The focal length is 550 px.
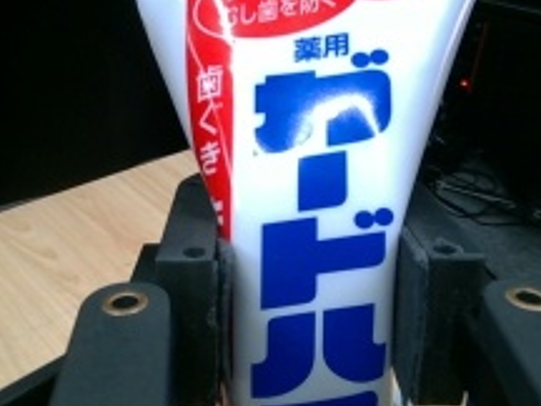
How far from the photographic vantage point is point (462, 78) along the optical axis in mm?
1976

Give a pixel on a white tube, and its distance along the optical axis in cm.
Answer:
(311, 211), 7.9 cm

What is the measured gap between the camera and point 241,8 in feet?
0.234

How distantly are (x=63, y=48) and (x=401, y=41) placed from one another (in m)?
0.882

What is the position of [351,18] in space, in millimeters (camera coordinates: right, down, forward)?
(11, -25, 72)

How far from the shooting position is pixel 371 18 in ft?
0.238

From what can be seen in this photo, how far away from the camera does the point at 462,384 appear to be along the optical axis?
0.078 meters

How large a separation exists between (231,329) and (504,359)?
1.50 inches

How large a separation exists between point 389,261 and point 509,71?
6.729 ft

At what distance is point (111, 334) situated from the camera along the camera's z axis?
0.062m

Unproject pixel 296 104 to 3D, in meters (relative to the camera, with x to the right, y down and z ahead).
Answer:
(0.004, -0.014, 0.075)

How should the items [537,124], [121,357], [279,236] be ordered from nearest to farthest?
1. [121,357]
2. [279,236]
3. [537,124]

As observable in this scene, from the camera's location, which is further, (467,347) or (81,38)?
(81,38)

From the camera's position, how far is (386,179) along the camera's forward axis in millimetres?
79

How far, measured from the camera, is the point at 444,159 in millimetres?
2029

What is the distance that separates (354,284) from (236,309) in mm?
18

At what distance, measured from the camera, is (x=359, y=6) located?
0.072 m

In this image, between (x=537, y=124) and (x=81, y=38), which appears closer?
(x=81, y=38)
